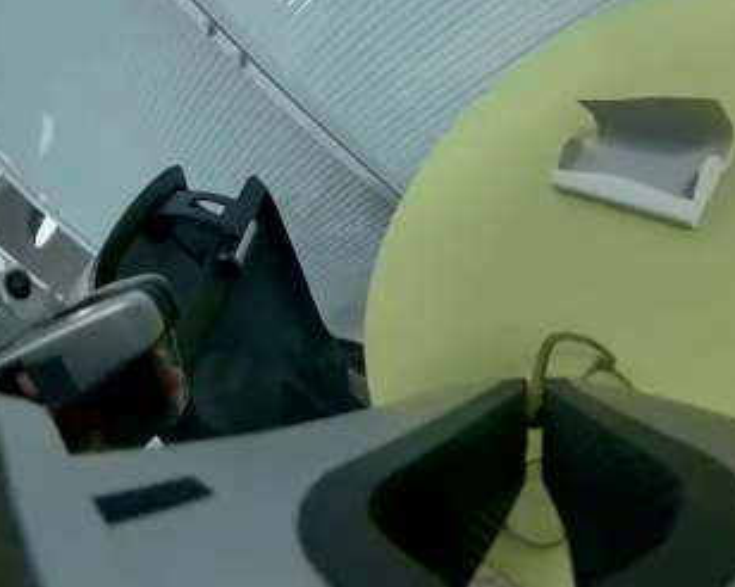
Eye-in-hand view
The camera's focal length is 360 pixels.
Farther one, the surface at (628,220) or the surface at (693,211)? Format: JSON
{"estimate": "surface at (628,220)"}
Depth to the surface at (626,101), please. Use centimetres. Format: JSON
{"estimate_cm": 22.1}
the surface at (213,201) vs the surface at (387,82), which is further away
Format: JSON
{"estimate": "surface at (387,82)"}
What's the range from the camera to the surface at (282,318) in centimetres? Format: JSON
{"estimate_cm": 72.5}
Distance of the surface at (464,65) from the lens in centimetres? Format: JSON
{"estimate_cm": 63.3}
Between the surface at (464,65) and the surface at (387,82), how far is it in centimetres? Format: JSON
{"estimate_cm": 16.9}
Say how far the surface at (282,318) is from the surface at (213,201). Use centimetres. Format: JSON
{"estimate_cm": 26.2}
